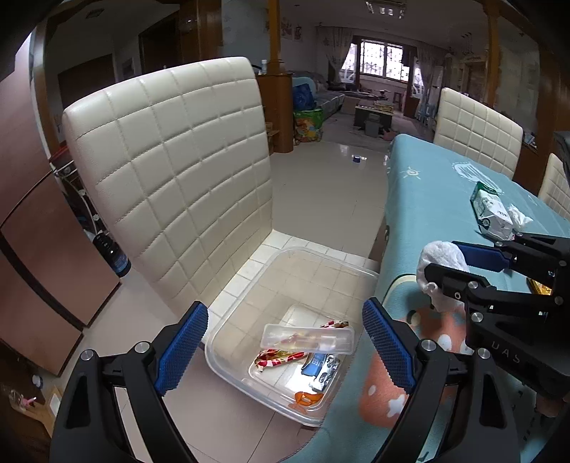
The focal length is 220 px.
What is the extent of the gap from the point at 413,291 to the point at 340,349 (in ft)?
0.824

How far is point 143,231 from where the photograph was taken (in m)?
0.272

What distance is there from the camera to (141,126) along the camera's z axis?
22.7 cm

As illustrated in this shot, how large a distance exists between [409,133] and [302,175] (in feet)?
8.868

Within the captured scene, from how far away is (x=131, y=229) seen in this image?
0.251 m

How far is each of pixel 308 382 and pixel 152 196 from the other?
16.72 inches

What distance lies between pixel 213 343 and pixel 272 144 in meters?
2.188

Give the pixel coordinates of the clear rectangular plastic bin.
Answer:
[249, 289]

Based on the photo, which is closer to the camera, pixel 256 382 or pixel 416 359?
pixel 416 359

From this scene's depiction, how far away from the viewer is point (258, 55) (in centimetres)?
173.6

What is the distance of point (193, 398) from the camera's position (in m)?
0.658

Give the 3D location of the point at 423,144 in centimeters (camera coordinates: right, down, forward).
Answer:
(37.4, -26.4, 46.5)

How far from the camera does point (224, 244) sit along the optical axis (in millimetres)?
482

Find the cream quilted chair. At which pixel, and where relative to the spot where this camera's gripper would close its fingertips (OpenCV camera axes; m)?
(171, 171), offset (-0.178, -0.146, 0.167)

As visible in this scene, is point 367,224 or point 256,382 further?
point 367,224

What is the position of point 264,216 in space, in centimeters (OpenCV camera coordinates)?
(-5.8, -7.0, 59.3)

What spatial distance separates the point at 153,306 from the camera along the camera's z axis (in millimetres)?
968

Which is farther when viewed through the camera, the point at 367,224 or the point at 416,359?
the point at 367,224

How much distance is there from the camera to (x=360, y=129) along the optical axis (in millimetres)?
2876
